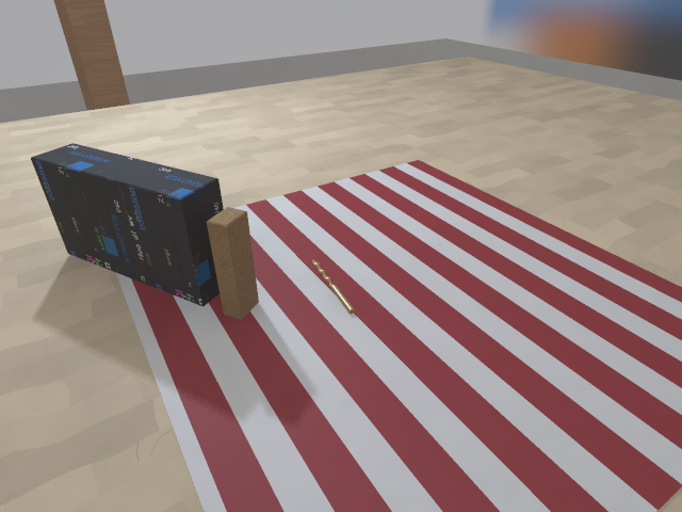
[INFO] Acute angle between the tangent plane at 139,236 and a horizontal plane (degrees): 90
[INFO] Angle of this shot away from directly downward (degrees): 57
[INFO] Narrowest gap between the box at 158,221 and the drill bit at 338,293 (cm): 6.0
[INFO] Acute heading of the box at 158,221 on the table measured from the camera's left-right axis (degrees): 28
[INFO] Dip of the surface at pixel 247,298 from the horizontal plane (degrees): 90
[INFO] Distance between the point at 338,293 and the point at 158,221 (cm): 12.8
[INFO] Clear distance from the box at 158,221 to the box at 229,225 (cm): 1.6
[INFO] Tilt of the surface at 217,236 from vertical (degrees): 0
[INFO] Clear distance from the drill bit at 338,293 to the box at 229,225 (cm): 5.1
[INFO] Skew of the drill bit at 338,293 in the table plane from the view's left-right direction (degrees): 65
